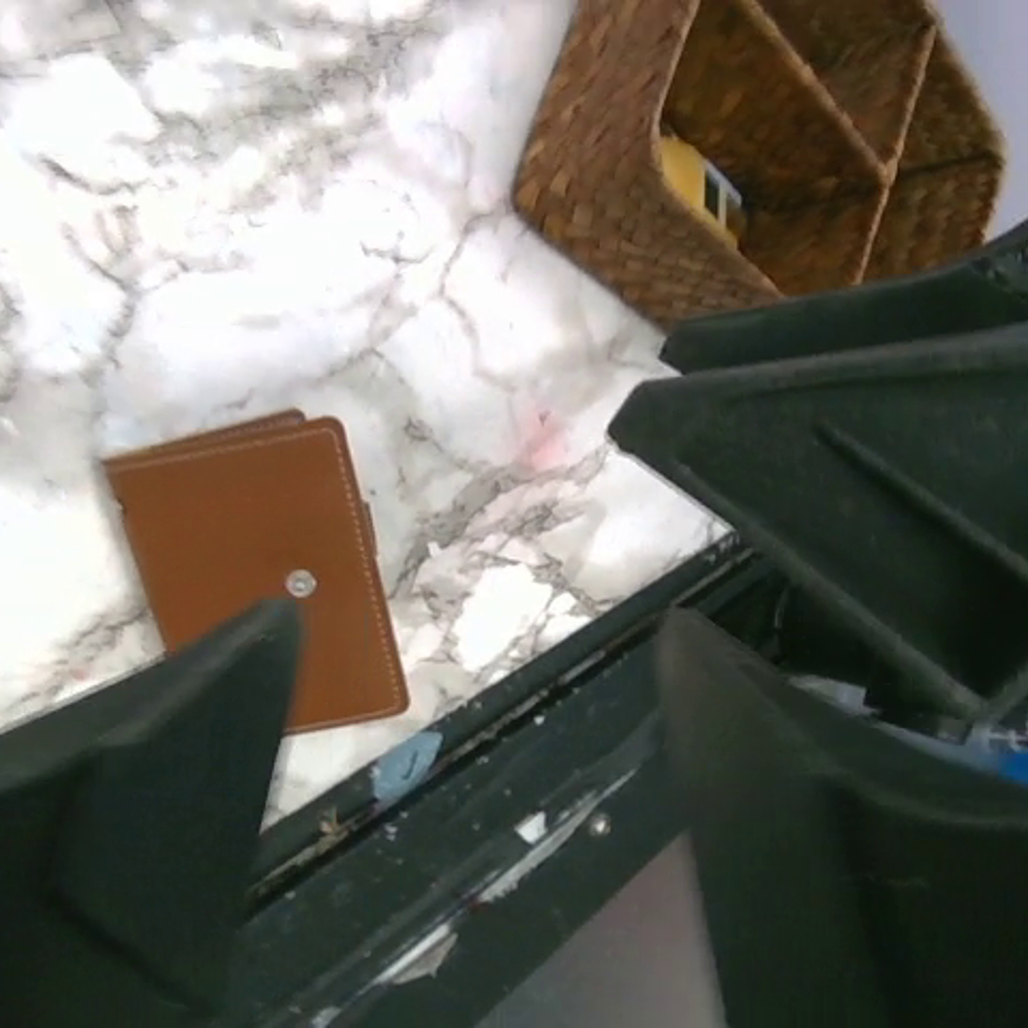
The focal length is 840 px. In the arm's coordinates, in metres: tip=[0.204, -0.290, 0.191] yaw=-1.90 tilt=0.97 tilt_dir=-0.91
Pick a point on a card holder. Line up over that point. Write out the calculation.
Card holder: pixel (247, 512)
Where the gripper would land: (185, 541)
Offset right in the picture: about 0.016 m
Offset up in the picture: about 0.009 m
Picture right, in the arm's axes = (cos(yaw), sin(yaw)) = (cos(-1.90), sin(-1.90)) = (-0.323, -0.946)
Picture up, in the arm's axes = (-sin(yaw), cos(yaw)) = (0.946, -0.323)
Move = offset right * picture right + offset up * picture up = 0.016 * (-0.323, -0.946) + 0.009 * (0.946, -0.323) = (0.003, -0.018) m
New position = tip + move = (0.204, -0.290) + (0.003, -0.018) = (0.207, -0.308) m
Length of the move = sqrt(0.003^2 + (-0.018)^2) = 0.018 m
Lined up before the move (within 0.02 m)? 0.018 < 0.02, so yes
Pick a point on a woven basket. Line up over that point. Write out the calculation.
Woven basket: pixel (889, 127)
Where the gripper would land: (185, 541)
Offset right in the picture: about 0.329 m
Offset up in the picture: about 0.183 m
Picture right, in the arm's axes = (cos(yaw), sin(yaw)) = (cos(-1.90), sin(-1.90)) = (-0.323, -0.946)
Picture up, in the arm's axes = (-sin(yaw), cos(yaw)) = (0.946, -0.323)
Move = offset right * picture right + offset up * picture up = 0.329 * (-0.323, -0.946) + 0.183 * (0.946, -0.323) = (0.067, -0.370) m
New position = tip + move = (0.204, -0.290) + (0.067, -0.370) = (0.271, -0.660) m
Length of the move = sqrt(0.067^2 + (-0.370)^2) = 0.376 m
Lined up before the move (within 0.02 m)? 0.376 >= 0.02, so no
